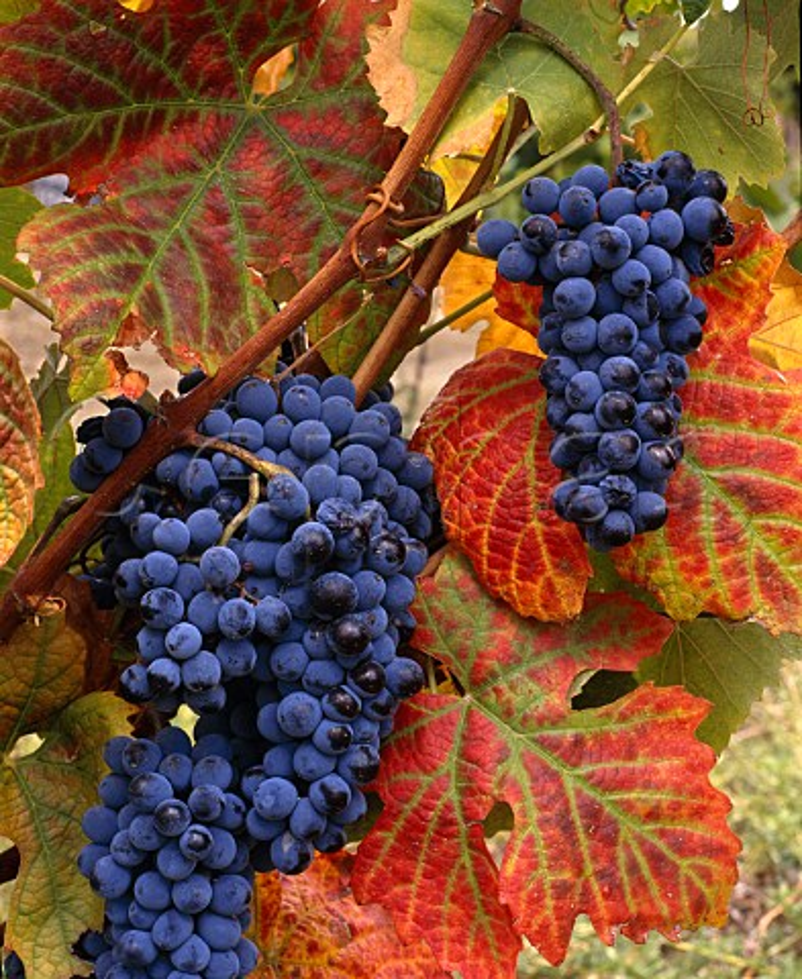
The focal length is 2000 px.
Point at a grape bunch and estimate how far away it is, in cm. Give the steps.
Pixel: (617, 327)
Endpoints: (609, 547), (625, 164)
Size in pixels = √((625 - 609)² + (547 - 164)²) = 383 px
Actual size ≈ 13.3 cm
Depth = focal length × actual size / size in pixels = 2000 × 13.3 / 383 = 69.5 cm
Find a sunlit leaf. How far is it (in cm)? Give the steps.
Pixel: (554, 784)
Endpoints: (464, 559), (603, 939)
Size in pixels = √((603 - 464)² + (939 - 559)²) = 405 px
Actual size ≈ 15.1 cm
Depth = focal length × actual size / size in pixels = 2000 × 15.1 / 405 = 74.6 cm
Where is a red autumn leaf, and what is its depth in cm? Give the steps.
Pixel: (505, 486)
Endpoints: (470, 364), (543, 619)
Size in pixels = √((543 - 470)² + (619 - 364)²) = 265 px
Actual size ≈ 10.0 cm
Depth = focal length × actual size / size in pixels = 2000 × 10.0 / 265 = 75.5 cm
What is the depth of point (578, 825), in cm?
74.4
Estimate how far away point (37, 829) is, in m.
0.766
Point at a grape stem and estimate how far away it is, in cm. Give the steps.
Pixel: (437, 258)
Endpoints: (358, 400), (525, 102)
Size in pixels = √((525 - 358)² + (400 - 102)²) = 342 px
Actual size ≈ 13.6 cm
Depth = focal length × actual size / size in pixels = 2000 × 13.6 / 342 = 79.5 cm
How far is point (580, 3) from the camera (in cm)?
75.5
